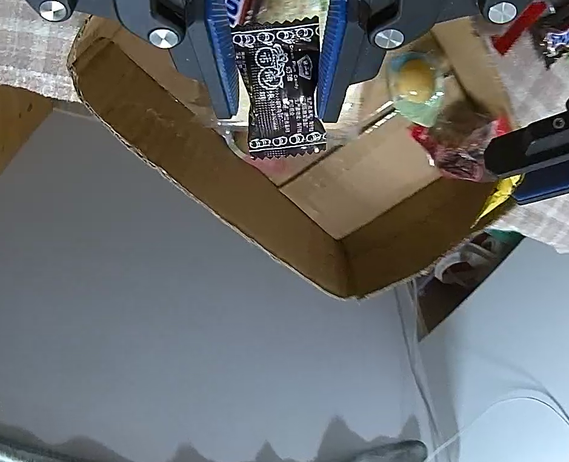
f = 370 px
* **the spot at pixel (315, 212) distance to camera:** 295mm
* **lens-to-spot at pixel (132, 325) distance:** 554mm
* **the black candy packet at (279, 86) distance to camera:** 116mm
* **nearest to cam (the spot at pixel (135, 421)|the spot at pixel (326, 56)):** The spot at pixel (326, 56)
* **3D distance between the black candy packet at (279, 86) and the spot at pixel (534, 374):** 599mm
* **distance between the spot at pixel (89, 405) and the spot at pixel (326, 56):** 542mm
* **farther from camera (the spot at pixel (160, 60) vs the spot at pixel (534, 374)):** The spot at pixel (534, 374)
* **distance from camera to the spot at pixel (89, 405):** 439mm
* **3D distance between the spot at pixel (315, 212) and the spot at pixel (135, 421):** 405mm
